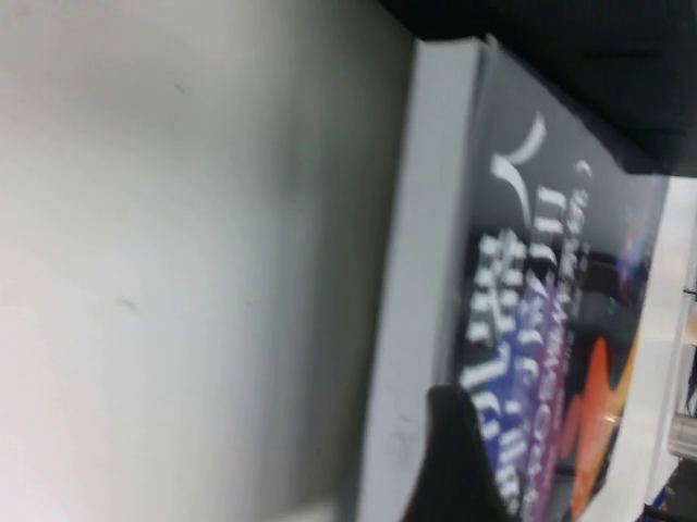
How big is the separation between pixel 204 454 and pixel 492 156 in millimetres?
114

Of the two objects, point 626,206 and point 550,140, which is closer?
point 550,140

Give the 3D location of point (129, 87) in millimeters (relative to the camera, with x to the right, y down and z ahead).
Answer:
(-50, -40, 150)

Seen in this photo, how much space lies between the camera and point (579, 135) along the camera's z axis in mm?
242

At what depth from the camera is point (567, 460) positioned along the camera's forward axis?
0.286m

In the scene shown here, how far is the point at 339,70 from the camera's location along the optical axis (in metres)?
0.213

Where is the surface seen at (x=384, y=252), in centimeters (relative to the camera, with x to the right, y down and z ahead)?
(1.3, -0.4, 24.6)

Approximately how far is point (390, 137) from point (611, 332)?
0.520 feet

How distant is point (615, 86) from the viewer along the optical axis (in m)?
0.247

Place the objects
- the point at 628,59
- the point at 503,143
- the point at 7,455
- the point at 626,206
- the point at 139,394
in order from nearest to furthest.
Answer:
the point at 7,455 → the point at 139,394 → the point at 503,143 → the point at 628,59 → the point at 626,206

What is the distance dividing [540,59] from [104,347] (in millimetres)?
177

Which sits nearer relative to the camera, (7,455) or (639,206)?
(7,455)

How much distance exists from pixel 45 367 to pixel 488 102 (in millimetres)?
126

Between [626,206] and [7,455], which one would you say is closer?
[7,455]

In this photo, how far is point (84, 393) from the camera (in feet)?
0.480

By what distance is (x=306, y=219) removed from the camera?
0.672 feet

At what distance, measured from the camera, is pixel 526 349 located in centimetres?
22.0

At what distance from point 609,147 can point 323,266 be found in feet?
0.454

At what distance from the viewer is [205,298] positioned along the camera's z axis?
173 millimetres

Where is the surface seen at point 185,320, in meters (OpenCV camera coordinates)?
(-0.042, 0.015, 0.168)

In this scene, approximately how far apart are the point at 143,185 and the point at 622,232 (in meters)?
0.231

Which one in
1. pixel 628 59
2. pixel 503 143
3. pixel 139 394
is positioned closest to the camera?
pixel 139 394

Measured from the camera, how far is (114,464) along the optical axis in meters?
0.154
